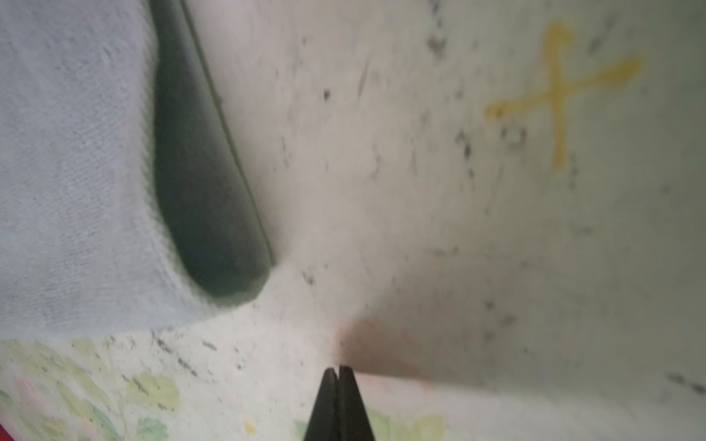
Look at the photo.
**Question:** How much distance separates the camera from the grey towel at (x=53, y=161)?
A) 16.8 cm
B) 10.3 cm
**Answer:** B

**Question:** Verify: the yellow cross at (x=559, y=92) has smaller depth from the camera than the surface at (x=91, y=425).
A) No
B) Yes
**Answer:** B

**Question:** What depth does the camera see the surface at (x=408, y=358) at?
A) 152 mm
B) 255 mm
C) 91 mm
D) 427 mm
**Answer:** C

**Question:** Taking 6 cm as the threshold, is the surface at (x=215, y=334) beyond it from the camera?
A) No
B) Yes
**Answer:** B

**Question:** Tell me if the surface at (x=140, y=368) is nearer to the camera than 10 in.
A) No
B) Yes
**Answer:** B

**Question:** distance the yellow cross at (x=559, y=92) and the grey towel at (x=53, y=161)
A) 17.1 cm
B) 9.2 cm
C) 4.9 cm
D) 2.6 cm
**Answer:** A

